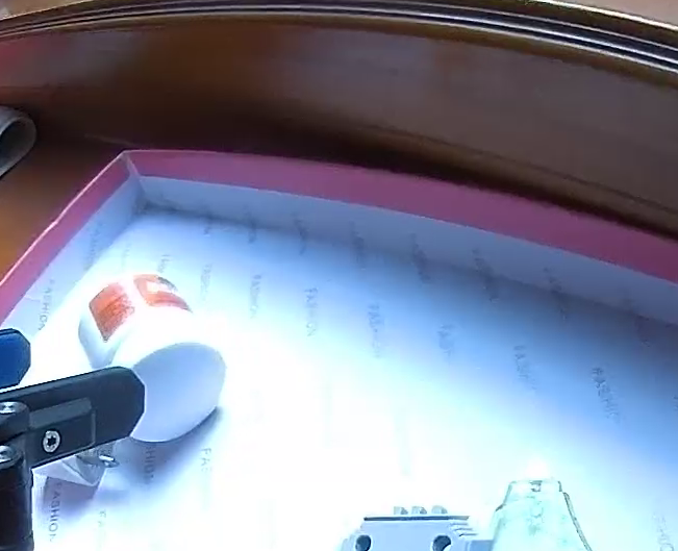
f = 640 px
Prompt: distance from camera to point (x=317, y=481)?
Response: 7.1 inches

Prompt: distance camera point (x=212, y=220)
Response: 11.2 inches

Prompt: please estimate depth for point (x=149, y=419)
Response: 7.5 inches

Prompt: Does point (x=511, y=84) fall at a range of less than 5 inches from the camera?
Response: nope

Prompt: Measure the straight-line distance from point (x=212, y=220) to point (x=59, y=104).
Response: 7.1 inches

